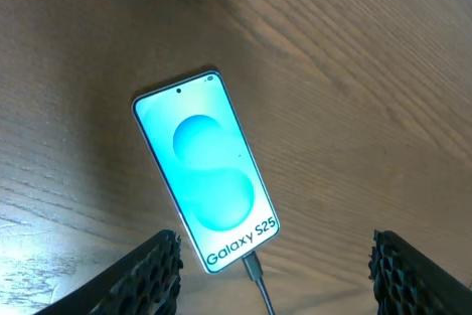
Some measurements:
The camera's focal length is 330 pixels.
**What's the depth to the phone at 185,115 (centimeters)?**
About 23.8 cm.

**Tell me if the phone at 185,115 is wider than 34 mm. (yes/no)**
Yes.

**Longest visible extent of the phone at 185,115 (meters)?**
About 0.144 m.

